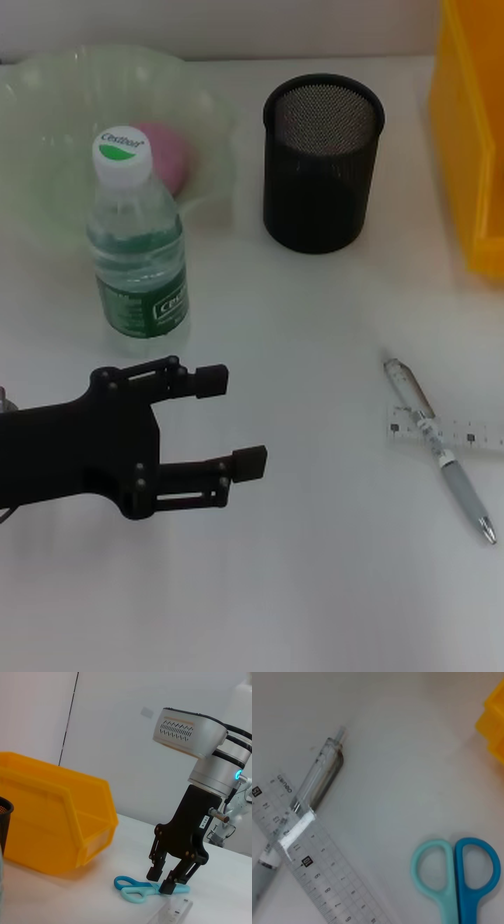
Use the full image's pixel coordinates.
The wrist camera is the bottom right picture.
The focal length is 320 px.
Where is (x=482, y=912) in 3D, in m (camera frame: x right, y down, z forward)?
(0.061, 0.067, 0.185)

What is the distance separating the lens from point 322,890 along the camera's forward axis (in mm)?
183

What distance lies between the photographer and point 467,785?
0.201 metres

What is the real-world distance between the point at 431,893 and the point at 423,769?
0.076 m

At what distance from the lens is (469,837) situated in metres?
0.190

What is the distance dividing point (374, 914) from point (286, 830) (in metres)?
0.070

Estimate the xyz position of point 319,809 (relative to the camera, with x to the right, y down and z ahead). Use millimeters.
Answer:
(-35, 7, 195)

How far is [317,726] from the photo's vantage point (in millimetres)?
207

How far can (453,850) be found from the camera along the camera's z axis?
19.3 cm

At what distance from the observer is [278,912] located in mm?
182

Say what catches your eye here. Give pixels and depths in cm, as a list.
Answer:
- pen [318,777]: 19.4 cm

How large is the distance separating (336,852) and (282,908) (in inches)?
1.67

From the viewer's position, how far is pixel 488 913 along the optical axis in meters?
0.185

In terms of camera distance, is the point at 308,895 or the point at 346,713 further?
the point at 346,713

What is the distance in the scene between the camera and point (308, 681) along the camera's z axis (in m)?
0.214

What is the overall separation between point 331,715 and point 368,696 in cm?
2.8

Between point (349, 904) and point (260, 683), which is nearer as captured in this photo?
point (349, 904)
